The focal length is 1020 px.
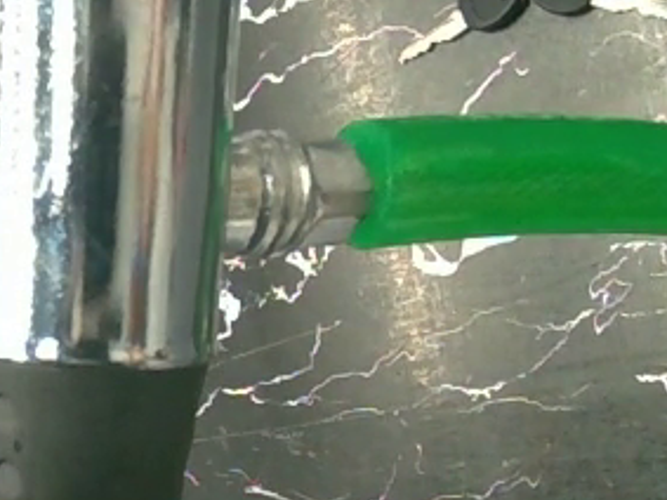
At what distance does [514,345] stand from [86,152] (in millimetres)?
374

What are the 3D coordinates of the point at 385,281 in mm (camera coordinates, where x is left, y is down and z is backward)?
(-20, 14, -462)

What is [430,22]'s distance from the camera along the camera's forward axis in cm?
45.0

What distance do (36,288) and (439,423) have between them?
38.9 centimetres

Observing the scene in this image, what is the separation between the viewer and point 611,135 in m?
0.098

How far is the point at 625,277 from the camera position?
41.3 centimetres

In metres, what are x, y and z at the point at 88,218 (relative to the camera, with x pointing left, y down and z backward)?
(0.018, -0.002, -0.073)

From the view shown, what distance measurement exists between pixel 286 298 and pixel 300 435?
0.211 feet

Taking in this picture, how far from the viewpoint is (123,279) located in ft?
0.243

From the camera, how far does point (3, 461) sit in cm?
7.5

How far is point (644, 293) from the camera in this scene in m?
0.409

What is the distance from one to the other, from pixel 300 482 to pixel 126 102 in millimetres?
428

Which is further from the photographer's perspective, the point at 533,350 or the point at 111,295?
the point at 533,350

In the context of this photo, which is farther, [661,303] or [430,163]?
[661,303]

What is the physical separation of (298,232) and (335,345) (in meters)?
0.393

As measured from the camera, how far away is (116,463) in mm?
76

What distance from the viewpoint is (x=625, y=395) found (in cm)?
41.2

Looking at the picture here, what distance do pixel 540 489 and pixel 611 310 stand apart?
2.98 inches

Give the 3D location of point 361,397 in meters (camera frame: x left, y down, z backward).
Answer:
(-0.011, 0.066, -0.468)

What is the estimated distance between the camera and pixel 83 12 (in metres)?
0.072
